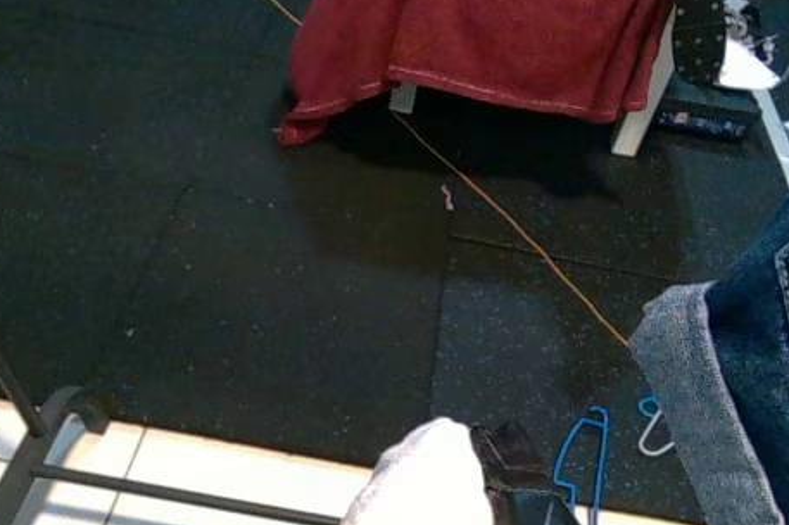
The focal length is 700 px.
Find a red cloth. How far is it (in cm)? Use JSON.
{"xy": [491, 28], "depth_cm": 105.6}
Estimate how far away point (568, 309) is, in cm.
114.3
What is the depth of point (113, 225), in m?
1.123
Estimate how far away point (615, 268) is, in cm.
121.3
